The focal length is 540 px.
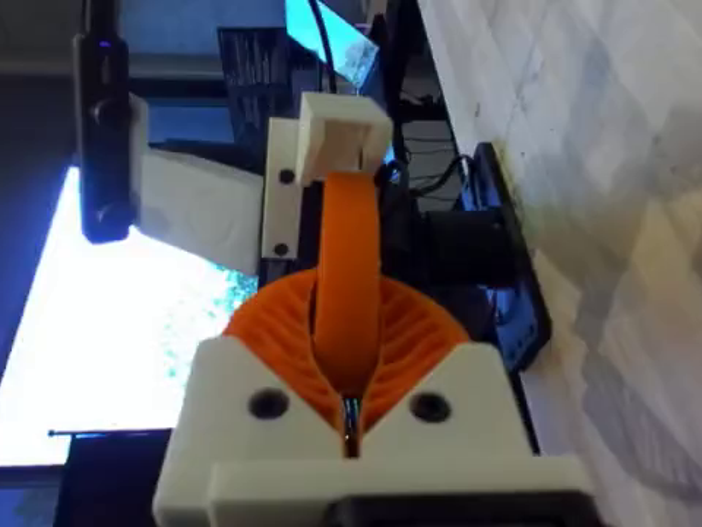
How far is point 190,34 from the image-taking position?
11.660 feet

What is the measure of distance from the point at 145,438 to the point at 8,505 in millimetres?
690

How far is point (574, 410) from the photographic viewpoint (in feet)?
1.12

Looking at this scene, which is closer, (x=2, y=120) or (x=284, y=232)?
(x=284, y=232)

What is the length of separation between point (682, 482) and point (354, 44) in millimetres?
989

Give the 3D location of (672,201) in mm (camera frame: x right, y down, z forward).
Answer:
(150, -29, 254)

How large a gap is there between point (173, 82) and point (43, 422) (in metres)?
2.39

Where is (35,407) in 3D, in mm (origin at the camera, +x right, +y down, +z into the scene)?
(-1440, 659, 2404)

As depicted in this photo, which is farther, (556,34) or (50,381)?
(50,381)

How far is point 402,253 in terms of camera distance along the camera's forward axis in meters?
0.39

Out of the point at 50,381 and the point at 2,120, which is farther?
the point at 2,120

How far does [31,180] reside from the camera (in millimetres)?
3156

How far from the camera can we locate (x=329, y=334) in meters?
0.13

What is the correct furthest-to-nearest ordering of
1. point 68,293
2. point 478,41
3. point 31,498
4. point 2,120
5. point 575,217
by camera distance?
1. point 2,120
2. point 68,293
3. point 31,498
4. point 478,41
5. point 575,217

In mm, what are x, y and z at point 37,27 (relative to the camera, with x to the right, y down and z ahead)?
(-2013, -1518, 3341)

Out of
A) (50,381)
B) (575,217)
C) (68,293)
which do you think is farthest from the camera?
(68,293)

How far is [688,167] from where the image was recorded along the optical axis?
0.24m

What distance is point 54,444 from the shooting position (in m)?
2.33

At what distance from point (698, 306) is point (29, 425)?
273.5 centimetres

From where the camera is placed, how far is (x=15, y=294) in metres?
2.69

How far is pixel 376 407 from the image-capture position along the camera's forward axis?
4.78 inches

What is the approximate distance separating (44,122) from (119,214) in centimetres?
378.9

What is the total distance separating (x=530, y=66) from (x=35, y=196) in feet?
10.99
